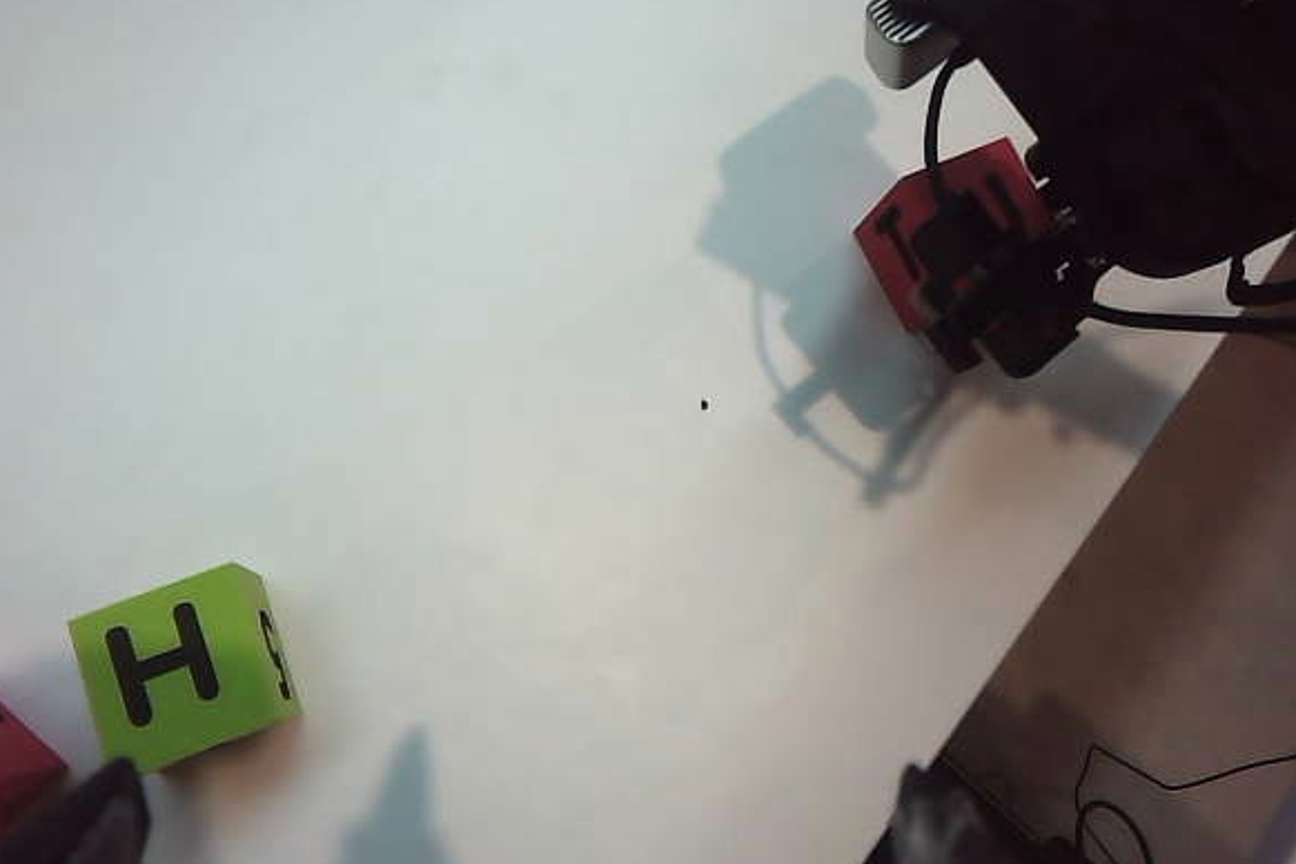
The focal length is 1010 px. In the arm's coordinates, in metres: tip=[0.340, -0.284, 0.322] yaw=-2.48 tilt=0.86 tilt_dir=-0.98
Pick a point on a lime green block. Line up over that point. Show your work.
Lime green block: at (181, 660)
Where the gripper would land: (514, 772)
Error right in the image: about -0.103 m
Error up in the image: about 0.030 m
Image right, in the arm's axes = (cos(yaw), sin(yaw)) = (cos(-2.48), sin(-2.48)) = (-0.789, -0.614)
Image up, in the arm's axes = (-sin(yaw), cos(yaw)) = (0.614, -0.789)
Move = error right * image right + error up * image up = -0.103 * (-0.789, -0.614) + 0.030 * (0.614, -0.789) = (0.100, 0.040) m
Goal = tip + move = (0.340, -0.284) + (0.100, 0.040) = (0.440, -0.244) m
Length of the move = sqrt(0.100^2 + 0.040^2) = 0.108 m
Lined up before moving (within 0.02 m)? 0.108 >= 0.02, so no
